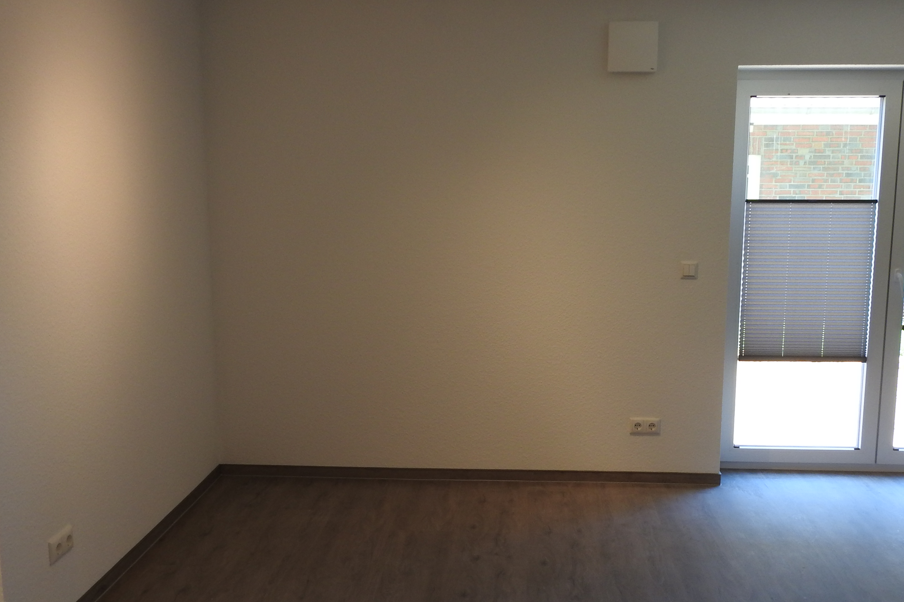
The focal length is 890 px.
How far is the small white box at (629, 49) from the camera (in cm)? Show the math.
Edges: (607, 46), (658, 46)
Real span: about 23.9 cm
Apparent span = 658 - 607 = 51 px
Distance from the camera = focal length * real span / apparent span = 890 * 23.9 / 51 = 417.1 cm
